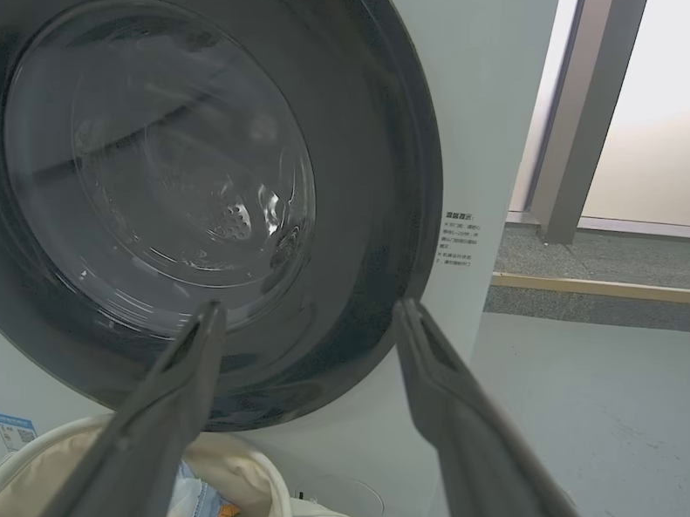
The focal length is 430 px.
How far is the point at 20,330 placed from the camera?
1.418 ft

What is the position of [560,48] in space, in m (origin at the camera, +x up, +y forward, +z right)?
(0.577, 1.208, 0.588)

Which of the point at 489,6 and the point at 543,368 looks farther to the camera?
the point at 543,368

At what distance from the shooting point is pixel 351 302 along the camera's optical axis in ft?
1.204

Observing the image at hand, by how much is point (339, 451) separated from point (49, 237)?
0.398m

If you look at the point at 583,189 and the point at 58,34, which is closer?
the point at 58,34

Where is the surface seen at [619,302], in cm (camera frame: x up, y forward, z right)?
(-11.3, 114.3, 69.3)

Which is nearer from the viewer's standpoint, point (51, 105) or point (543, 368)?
point (51, 105)

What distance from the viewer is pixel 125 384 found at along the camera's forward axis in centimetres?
43.5

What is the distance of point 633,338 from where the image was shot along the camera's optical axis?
1130mm

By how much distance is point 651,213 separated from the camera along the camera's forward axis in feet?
4.529

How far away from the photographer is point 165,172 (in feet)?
1.341

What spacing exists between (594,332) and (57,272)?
118.3cm

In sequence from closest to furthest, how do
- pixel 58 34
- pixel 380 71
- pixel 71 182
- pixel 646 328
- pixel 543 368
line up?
pixel 380 71, pixel 58 34, pixel 71 182, pixel 543 368, pixel 646 328

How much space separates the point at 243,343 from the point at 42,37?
0.326m

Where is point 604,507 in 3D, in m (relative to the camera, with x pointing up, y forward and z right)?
(-0.383, 0.686, 0.396)

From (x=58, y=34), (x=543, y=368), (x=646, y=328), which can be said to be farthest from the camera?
(x=646, y=328)

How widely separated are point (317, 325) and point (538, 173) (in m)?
1.200

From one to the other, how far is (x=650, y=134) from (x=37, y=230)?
1504 millimetres

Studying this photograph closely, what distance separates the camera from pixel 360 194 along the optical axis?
33.8 cm

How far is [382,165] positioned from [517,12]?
0.139 metres

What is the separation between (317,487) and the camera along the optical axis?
1.741 feet

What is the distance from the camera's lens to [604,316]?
1164 millimetres
